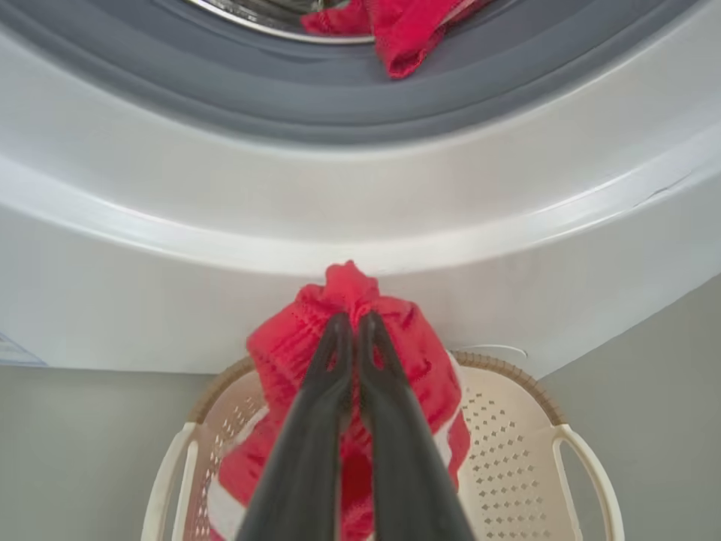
1. How long would a straight line from the white washing machine @ column 173, row 247 to the spot at column 342, row 158 be, in inches?
4.5
2. How long would a straight line from the cream basket @ column 526, row 428 to the spot at column 369, row 19 be, in inches?
11.7
3. How long would a straight line from the spot at column 574, row 201 to the spot at column 79, row 196 be, in inches?
10.5
4. How long would a straight line from the spot at column 43, row 98 to the spot at column 38, row 57 be, in inches?
0.8
5. Is it the cream basket @ column 526, row 428 or the white washing machine @ column 173, row 247 that's farther from the camera?
cream basket
6. Which has the lower depth value, the spot at column 614, row 270 or the spot at column 43, row 98?
spot at column 43, row 98
